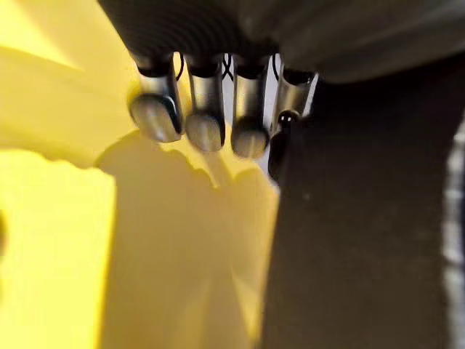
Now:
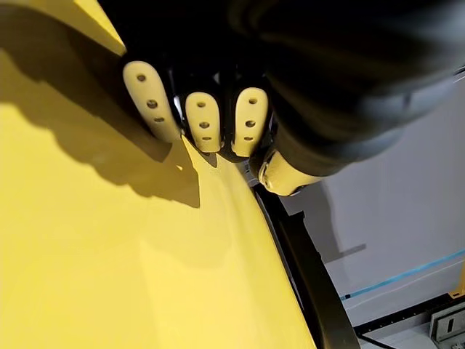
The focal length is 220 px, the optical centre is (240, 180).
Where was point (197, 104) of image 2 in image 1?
moved
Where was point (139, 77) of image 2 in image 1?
moved
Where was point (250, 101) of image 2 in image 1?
moved
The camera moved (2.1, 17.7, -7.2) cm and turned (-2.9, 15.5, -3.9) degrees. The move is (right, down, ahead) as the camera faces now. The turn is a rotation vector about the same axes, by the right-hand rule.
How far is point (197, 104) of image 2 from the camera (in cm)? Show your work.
Match in image 1: it moved, so can't triangulate
Depth ≈ 7.9 cm
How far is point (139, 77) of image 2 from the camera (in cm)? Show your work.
Match in image 1: it moved, so can't triangulate
Depth ≈ 7.1 cm
